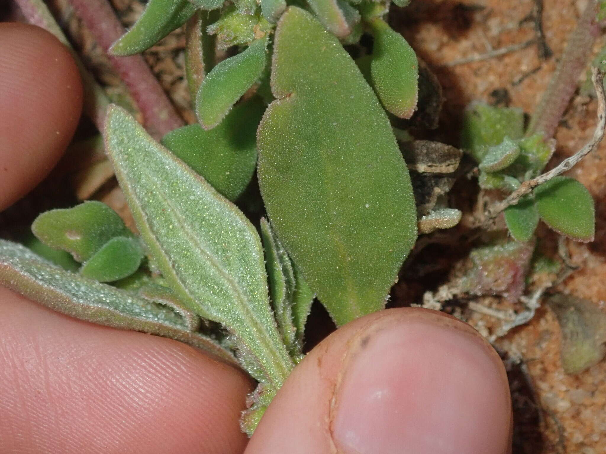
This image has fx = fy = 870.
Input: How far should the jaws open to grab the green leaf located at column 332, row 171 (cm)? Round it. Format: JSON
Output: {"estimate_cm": 1}
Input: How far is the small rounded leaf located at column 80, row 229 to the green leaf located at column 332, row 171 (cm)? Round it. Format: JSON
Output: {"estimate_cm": 3}
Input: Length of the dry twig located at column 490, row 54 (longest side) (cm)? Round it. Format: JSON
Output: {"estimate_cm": 1}
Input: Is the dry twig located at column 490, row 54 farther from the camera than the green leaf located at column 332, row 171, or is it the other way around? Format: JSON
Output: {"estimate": "dry twig"}
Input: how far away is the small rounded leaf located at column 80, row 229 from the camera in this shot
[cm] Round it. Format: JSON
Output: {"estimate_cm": 8}
